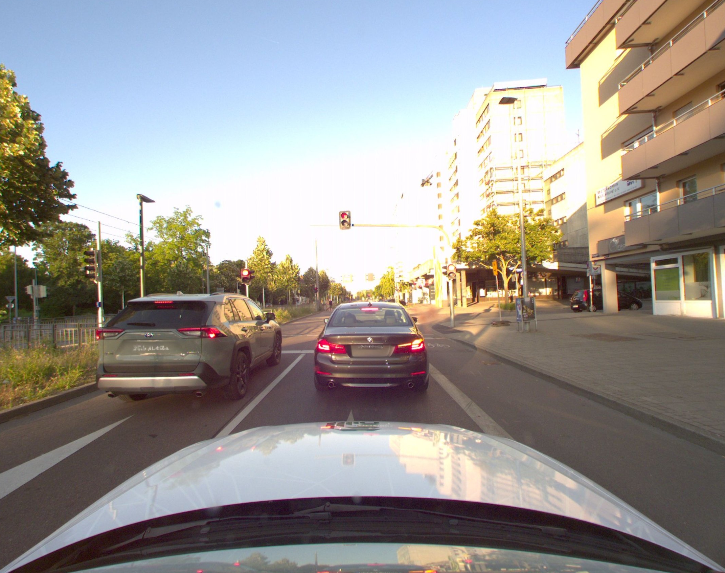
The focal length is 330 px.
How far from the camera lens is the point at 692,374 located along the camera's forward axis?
5391 mm

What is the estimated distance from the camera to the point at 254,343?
19.0ft

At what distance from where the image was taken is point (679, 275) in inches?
549

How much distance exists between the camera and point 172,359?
4.16 meters

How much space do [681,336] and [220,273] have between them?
82.0 metres

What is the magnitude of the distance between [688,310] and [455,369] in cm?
1287

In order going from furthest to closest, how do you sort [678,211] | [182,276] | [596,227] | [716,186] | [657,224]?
[182,276]
[596,227]
[657,224]
[678,211]
[716,186]

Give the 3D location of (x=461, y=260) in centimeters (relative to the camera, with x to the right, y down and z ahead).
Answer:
(1078, -275, 3687)

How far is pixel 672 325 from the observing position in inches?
444

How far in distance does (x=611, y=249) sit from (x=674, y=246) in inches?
126

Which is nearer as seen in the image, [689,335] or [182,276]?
[689,335]

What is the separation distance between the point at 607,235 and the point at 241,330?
19383mm

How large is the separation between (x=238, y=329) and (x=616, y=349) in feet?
27.2

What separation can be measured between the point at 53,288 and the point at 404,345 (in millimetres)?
65429

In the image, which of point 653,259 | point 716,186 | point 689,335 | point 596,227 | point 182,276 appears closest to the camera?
point 689,335

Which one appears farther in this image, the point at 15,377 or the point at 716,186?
the point at 716,186

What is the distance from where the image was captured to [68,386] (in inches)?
208

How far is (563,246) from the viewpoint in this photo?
168ft

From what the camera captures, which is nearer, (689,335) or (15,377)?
(15,377)

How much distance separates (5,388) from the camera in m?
4.97

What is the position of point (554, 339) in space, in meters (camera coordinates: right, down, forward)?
(5.55, 1.53, 9.78)

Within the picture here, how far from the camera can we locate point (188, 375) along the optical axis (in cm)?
412

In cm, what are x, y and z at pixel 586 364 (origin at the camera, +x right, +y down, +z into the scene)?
(433, 150, 658)
